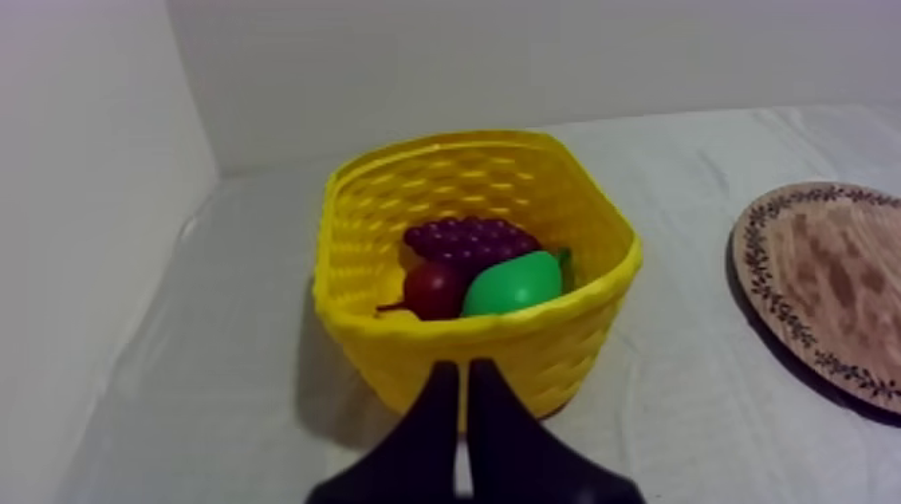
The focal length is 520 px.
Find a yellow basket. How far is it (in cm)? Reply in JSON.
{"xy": [351, 215], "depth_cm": 41.7}
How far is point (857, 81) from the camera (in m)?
0.638
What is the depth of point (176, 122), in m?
0.630
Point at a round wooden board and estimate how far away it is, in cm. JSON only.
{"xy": [823, 288], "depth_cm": 35.5}
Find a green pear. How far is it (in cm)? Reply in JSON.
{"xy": [514, 284], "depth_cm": 35.0}
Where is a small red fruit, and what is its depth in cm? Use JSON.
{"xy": [435, 288], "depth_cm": 37.9}
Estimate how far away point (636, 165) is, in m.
0.575
